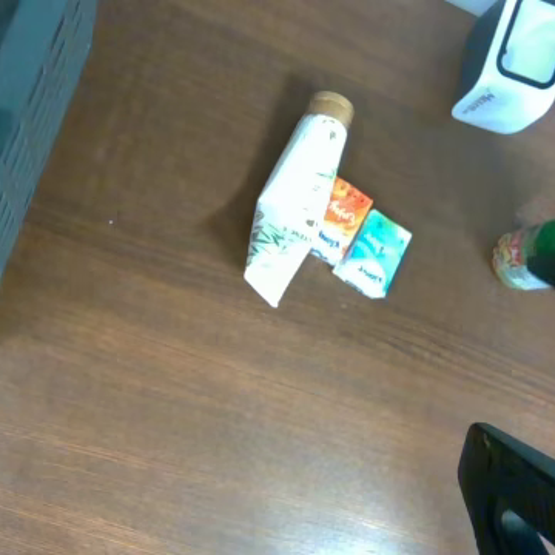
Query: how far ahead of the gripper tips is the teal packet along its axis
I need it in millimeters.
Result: 373 mm
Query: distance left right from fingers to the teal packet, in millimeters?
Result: 145 mm right
